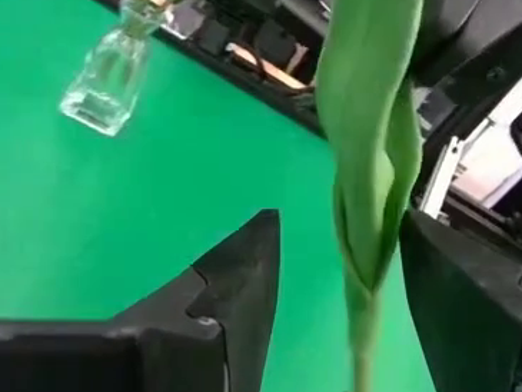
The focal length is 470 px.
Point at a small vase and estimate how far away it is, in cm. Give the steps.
Pixel: (102, 95)
Endpoints: (86, 124), (153, 6)
Size in pixels = sqrt((153 - 86)^2 + (124 - 6)^2) = 136 px
True size: about 12.1 cm
Distance = focal length * true size / size in pixels = 470 * 12.1 / 136 = 41.8 cm
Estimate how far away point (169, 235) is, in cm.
36.3
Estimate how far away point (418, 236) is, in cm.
9.1
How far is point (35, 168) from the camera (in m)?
0.34
